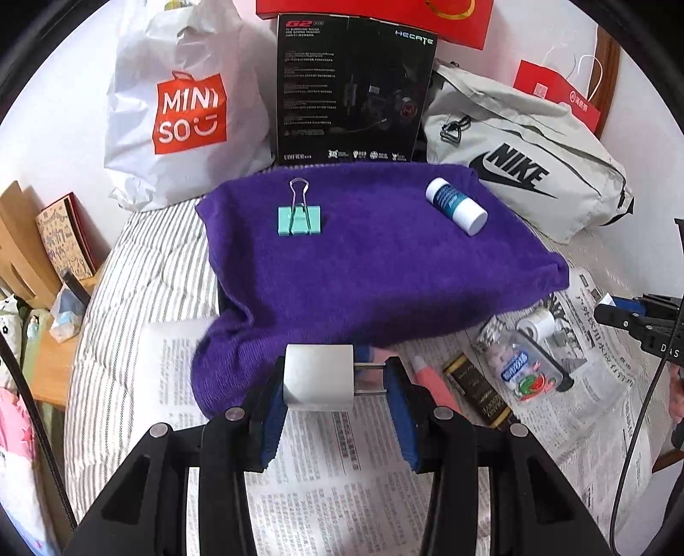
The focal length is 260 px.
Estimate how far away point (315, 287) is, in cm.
21.5
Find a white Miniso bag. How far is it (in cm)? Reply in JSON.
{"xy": [186, 114], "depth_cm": 18.6}
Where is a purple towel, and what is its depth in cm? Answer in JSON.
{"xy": [390, 273], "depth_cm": 22.9}
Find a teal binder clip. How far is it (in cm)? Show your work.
Location: (300, 219)
Endpoints: (278, 207), (319, 207)
Size in pixels = 319 - 278 = 41 px
Real size: about 4.0 cm
Depth = focal length * real size / size in pixels = 260 * 4.0 / 41 = 25.4 cm
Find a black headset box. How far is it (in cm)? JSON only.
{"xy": [352, 78], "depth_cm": 25.3}
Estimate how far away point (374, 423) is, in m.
0.158
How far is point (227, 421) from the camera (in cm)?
6.8
